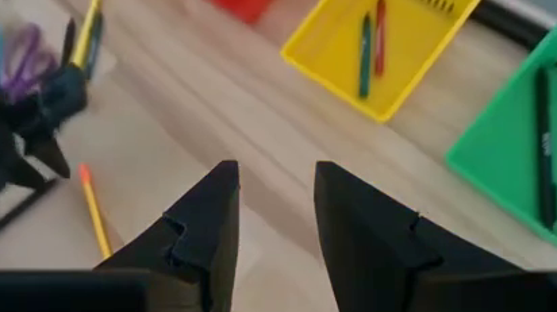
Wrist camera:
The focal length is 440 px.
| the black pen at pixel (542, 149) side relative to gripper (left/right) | right |
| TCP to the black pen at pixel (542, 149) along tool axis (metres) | 0.232 |
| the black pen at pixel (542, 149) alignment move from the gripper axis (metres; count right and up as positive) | 0.243, -0.109 |
